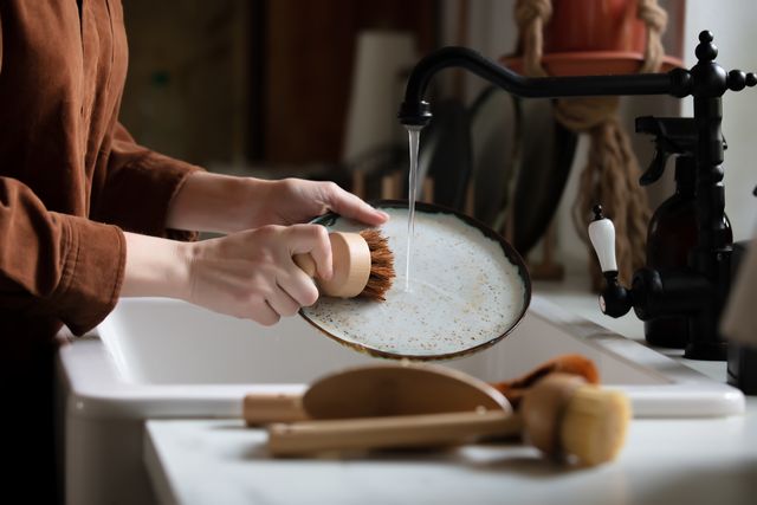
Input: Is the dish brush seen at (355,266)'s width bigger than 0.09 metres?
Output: no
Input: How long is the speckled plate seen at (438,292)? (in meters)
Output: 0.2
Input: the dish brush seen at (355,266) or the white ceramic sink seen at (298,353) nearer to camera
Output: dish brush
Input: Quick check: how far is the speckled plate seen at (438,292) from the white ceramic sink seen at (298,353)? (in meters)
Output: 0.2
